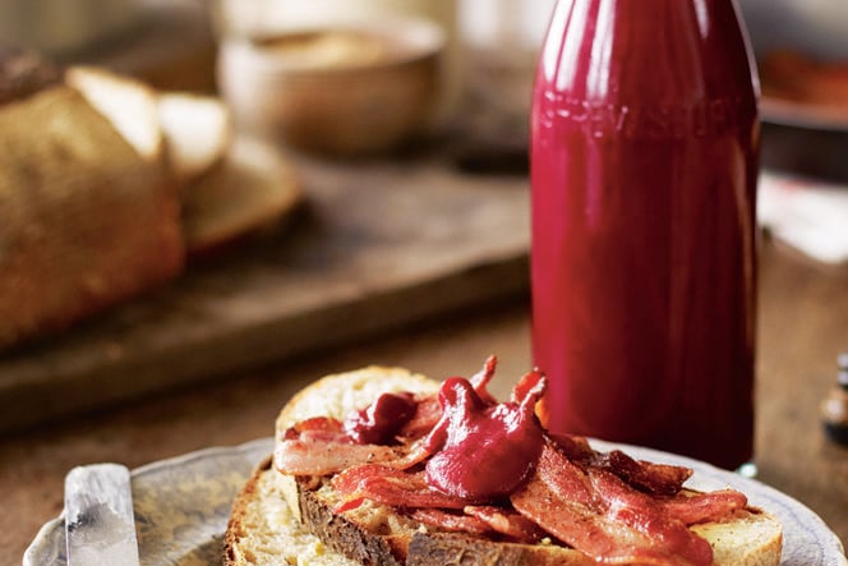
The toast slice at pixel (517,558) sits 69.5 centimeters from the camera.
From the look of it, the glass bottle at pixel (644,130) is 80.5 centimeters from the camera.
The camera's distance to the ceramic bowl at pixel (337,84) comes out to 122.5 centimeters.
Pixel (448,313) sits 106.0 centimeters from the camera.
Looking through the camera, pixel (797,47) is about 132.5 centimeters away.
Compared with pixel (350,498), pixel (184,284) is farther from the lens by 33.8 centimeters.
